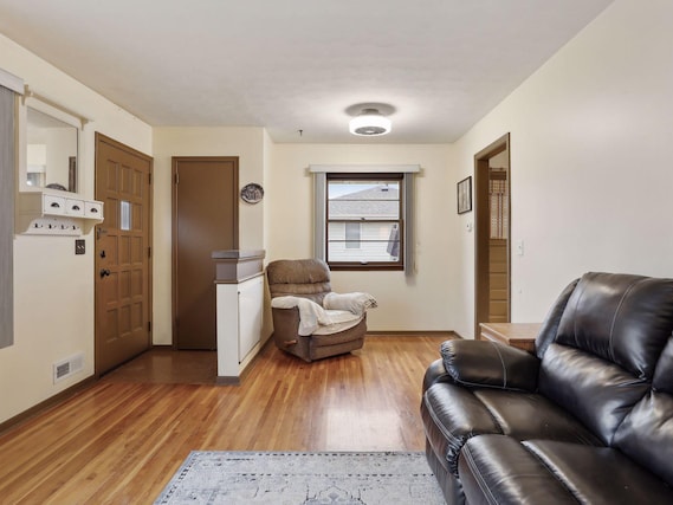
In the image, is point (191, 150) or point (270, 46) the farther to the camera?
point (191, 150)

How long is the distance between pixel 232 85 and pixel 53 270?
1.98 meters

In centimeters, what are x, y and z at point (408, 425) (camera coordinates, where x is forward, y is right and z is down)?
(247, 46, 111)

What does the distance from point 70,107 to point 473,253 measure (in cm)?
395

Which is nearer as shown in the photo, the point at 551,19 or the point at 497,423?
the point at 497,423

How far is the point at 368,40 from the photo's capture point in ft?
8.01

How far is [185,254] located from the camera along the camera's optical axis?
4292 millimetres

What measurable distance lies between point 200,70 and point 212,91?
404 mm

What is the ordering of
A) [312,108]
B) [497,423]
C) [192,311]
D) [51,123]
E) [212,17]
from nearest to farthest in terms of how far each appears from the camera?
[497,423]
[212,17]
[51,123]
[312,108]
[192,311]

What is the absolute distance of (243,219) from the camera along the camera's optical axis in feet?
14.1

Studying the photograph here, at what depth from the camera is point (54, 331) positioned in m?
2.83

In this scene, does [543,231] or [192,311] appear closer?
[543,231]

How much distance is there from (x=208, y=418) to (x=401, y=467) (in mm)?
1336

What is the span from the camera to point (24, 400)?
8.28 ft

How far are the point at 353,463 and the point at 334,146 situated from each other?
376 centimetres

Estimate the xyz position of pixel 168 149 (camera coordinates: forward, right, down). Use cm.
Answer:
(431, -190, -117)

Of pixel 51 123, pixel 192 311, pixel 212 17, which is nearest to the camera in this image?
pixel 212 17

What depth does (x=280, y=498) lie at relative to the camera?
1746mm

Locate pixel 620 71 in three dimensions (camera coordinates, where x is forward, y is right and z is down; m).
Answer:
(2.04, 1.49, -0.95)

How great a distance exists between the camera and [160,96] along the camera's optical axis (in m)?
3.37

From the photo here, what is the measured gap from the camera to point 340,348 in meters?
3.91

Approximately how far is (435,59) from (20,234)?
10.0 feet

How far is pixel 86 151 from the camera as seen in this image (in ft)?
10.5
